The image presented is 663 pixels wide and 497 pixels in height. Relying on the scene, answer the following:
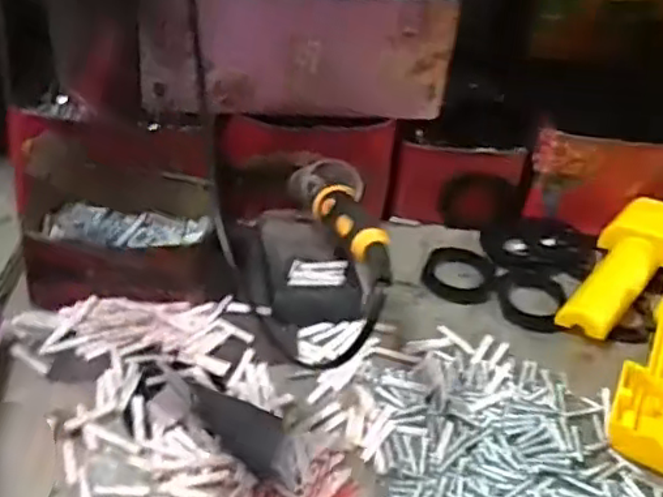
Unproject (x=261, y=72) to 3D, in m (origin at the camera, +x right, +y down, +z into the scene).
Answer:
(-0.046, -0.115, 0.483)

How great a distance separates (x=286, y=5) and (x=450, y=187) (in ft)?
0.65

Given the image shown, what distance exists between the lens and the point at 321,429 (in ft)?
1.33

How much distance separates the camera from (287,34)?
47.2 cm

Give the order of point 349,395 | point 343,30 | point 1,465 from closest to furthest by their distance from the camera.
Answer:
point 1,465 → point 349,395 → point 343,30

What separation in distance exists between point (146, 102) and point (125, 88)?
16mm

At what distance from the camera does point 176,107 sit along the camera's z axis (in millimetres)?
503

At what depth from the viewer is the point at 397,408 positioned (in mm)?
420

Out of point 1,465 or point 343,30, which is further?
point 343,30

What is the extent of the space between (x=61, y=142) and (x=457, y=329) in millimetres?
283

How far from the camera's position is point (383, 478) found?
38.5 centimetres

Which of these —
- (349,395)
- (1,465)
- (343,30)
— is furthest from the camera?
(343,30)

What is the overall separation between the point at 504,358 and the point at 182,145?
26.0 centimetres

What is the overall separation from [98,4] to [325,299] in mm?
239

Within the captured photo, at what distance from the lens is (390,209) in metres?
0.57

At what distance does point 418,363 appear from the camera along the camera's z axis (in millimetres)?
452

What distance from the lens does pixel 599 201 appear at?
1.872 ft

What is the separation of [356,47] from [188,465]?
0.28 meters

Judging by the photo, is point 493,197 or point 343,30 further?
point 493,197

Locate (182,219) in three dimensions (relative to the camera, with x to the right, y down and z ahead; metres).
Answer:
(-0.106, -0.020, 0.523)

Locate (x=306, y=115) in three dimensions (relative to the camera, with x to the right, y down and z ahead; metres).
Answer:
(-0.018, -0.092, 0.512)

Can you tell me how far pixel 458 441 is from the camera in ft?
1.33

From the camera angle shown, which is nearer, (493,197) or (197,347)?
(197,347)
